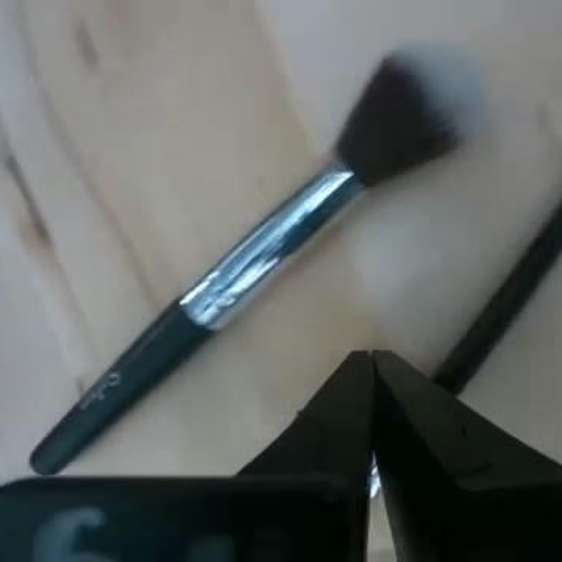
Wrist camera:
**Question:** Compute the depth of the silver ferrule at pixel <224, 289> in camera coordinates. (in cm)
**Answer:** I'd say 10.4 cm.

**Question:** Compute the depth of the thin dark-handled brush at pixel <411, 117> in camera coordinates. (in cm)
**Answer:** I'd say 9.4 cm.

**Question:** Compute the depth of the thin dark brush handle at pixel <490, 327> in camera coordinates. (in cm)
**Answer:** I'd say 9.3 cm.

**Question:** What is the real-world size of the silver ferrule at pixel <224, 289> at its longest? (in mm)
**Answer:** Roughly 45 mm.

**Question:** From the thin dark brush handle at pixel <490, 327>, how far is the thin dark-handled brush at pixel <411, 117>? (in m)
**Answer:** It's about 0.041 m.

